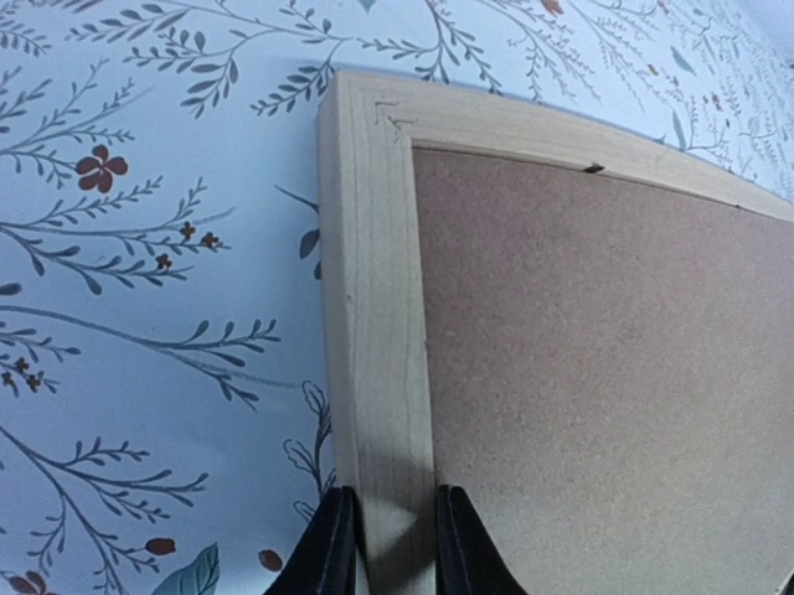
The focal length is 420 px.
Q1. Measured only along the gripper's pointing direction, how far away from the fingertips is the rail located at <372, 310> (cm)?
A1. 2.0 centimetres

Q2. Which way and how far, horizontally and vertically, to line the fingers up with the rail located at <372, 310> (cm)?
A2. Left 0.5 centimetres and up 4.3 centimetres

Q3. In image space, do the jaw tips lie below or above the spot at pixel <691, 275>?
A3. Below

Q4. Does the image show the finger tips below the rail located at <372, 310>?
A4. Yes

